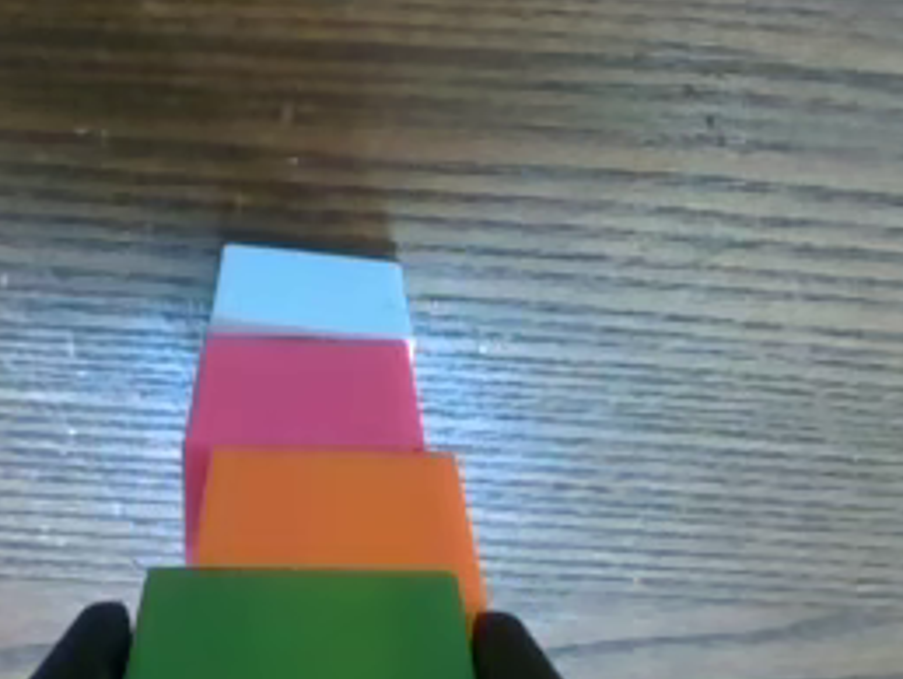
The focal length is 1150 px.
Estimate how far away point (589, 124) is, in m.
0.159
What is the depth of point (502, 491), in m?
0.182
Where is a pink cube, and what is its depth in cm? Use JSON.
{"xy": [292, 393], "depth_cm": 13.3}
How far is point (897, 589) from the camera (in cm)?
19.0
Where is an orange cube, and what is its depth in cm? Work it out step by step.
Pixel: (309, 509)
Edges: (208, 489), (470, 536)
Size in the image = √((470 - 208)² + (536 - 489)²) = 266 px
Actual size ≈ 2.6 cm
Distance = focal length × actual size / size in the image = 1150 × 2.6 / 266 = 11.2 cm
